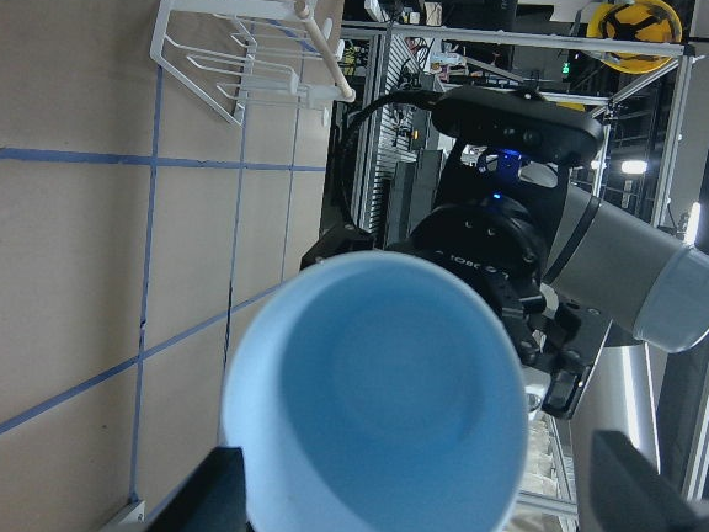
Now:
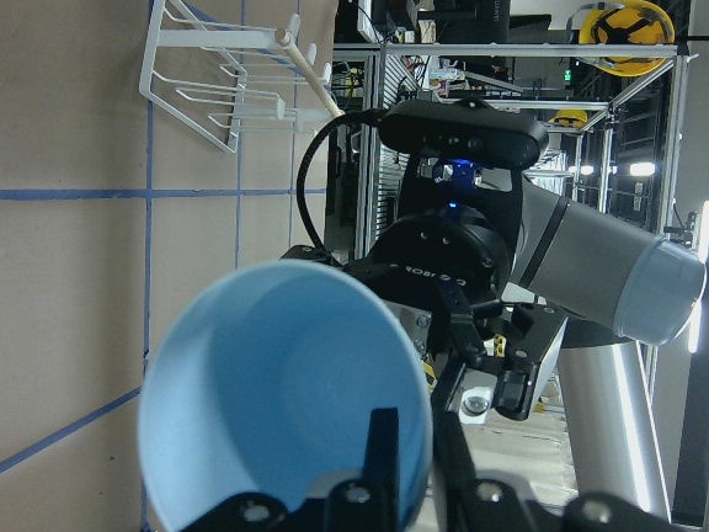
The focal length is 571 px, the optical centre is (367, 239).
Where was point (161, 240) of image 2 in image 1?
[164, 210]
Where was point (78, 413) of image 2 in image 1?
[73, 380]
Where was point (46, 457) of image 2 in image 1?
[40, 423]
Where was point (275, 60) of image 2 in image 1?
[284, 33]
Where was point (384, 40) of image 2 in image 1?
[390, 19]
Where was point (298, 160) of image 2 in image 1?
[304, 137]
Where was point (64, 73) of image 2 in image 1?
[77, 31]
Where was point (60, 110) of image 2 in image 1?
[71, 69]
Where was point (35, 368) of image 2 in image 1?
[33, 333]
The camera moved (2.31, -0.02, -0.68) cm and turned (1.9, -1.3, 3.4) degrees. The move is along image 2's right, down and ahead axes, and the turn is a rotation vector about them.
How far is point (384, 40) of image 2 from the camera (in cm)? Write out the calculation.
In image 1: (390, 19)
Lens distortion: small
Without the rotation = (390, 19) rotated by (-1.9, 1.3, -3.4) degrees = (390, 39)
Shift in x = 390 - 384 = 6 px, too small to triangulate
Depth ≈ 191.0 cm
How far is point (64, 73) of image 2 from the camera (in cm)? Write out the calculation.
In image 1: (77, 31)
Lens distortion: small
Without the rotation = (77, 31) rotated by (-1.9, 1.3, -3.4) degrees = (85, 71)
Shift in x = 85 - 64 = 21 px
Pixels from centre = 85 - 367 = -282 px
Depth = (focal length · move right - pixels from centre · move ahead) / shift = (571 · 2.31 - (-282) · (-0.68)) / 21 = (1319.01 - 191.76) / 21 = 1127.25 / 21 = 53.7 cm
